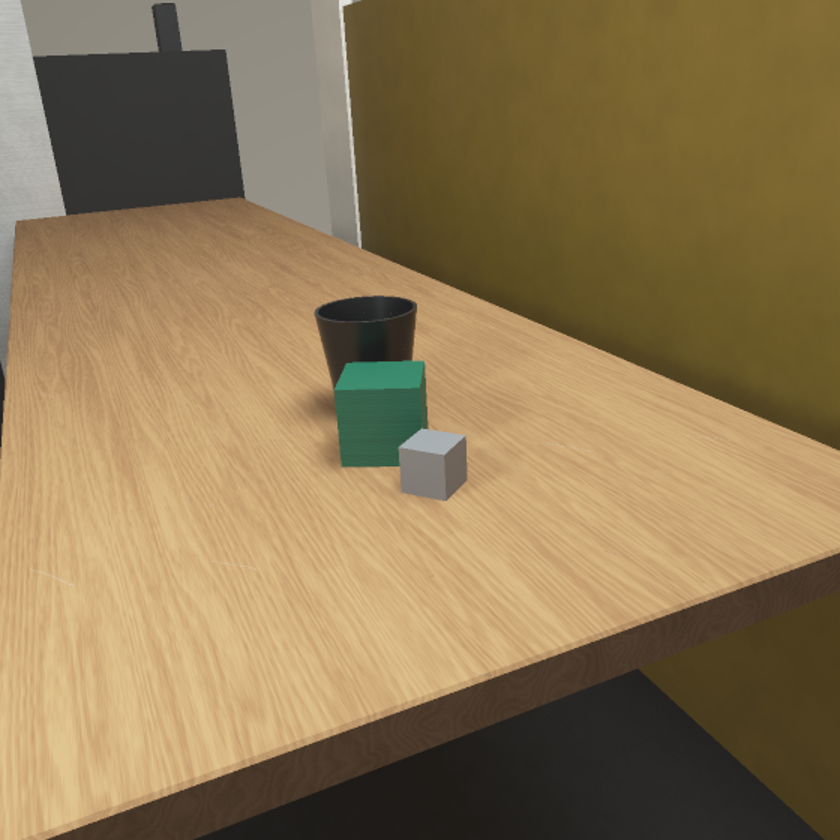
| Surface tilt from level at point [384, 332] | 82° |
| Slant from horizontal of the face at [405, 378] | 0° |
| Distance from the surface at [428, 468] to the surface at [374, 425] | 6.2 centimetres |
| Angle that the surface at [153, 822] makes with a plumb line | 0° |
